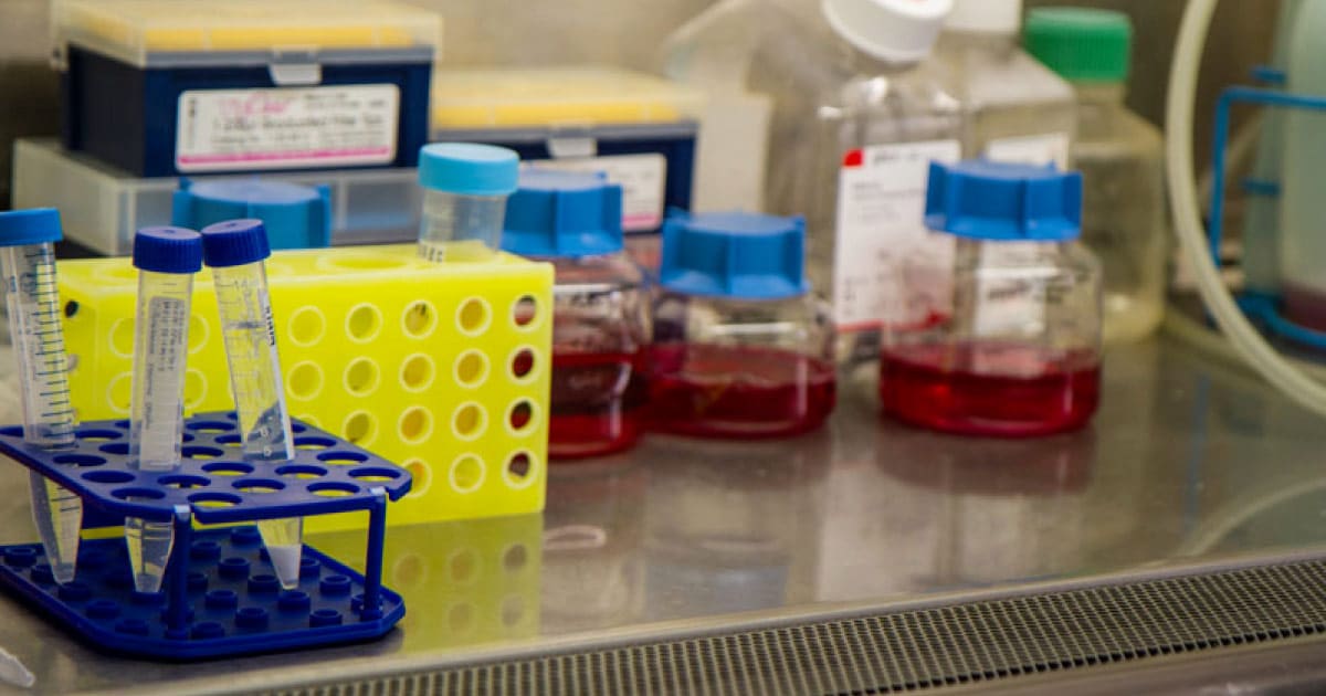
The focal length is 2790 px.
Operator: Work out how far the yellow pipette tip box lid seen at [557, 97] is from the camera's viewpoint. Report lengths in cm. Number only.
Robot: 112.4
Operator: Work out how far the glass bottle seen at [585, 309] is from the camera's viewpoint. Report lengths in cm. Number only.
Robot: 106.7
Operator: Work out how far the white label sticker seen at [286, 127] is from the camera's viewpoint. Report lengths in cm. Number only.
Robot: 104.6
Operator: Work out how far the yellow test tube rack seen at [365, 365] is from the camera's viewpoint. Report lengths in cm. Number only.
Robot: 96.6
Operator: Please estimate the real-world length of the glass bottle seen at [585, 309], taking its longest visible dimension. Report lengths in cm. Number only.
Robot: 10.9
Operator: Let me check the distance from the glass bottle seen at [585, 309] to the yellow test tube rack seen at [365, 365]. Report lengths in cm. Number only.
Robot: 12.7
